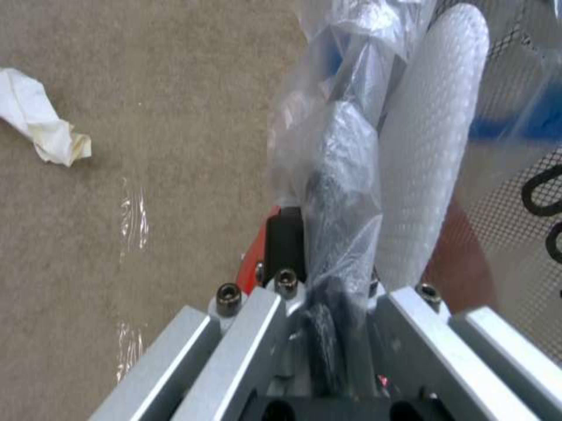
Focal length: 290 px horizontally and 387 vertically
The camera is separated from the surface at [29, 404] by 354 mm.
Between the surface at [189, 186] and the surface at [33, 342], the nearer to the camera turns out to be the surface at [33, 342].
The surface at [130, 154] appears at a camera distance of 506 mm.
